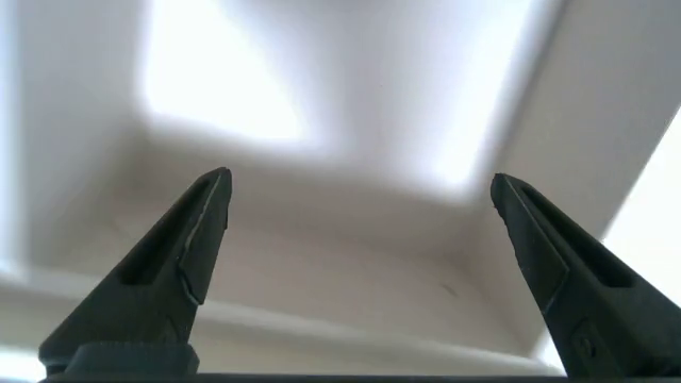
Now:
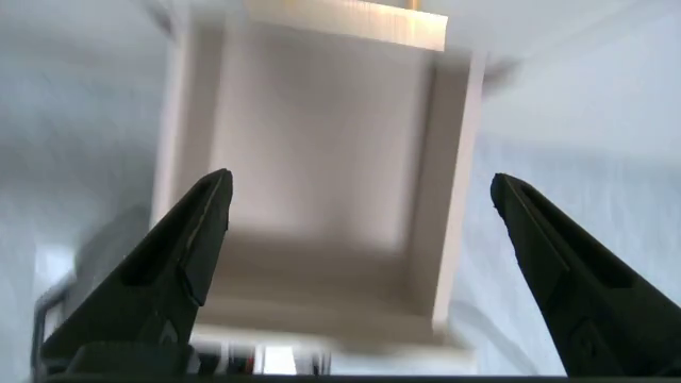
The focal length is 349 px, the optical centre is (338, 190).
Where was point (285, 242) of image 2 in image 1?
[276, 162]
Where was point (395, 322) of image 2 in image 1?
[458, 331]
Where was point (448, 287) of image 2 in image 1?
hidden
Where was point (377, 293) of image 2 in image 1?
[414, 256]
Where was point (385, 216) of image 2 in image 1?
[450, 138]
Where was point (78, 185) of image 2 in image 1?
out of view
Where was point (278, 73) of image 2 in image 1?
out of view
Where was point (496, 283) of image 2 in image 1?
hidden
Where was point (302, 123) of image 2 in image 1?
out of view
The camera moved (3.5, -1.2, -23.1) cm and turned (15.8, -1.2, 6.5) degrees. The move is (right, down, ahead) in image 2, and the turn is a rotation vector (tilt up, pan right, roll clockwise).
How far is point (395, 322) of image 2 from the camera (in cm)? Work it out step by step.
Same point in image 1: (458, 331)
Lens distortion: small
Without the rotation = (458, 331) rotated by (-15.8, 1.2, -6.5) degrees = (511, 443)
Parallax in y = 443 - 322 = 121 px
Pixels from centre = 443 - 190 = 253 px
Depth = (focal length · move down - pixels from centre · move ahead) / parallax = (349 · (-1.2) - 253 · (-23.1)) / 121 = (-418.8 - (-5844.3)) / 121 = 5425.5 / 121 = 44.8 cm
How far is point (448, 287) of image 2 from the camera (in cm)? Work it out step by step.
Same point in image 1: hidden, so can't triangulate
Estimated depth ≈ 43.3 cm
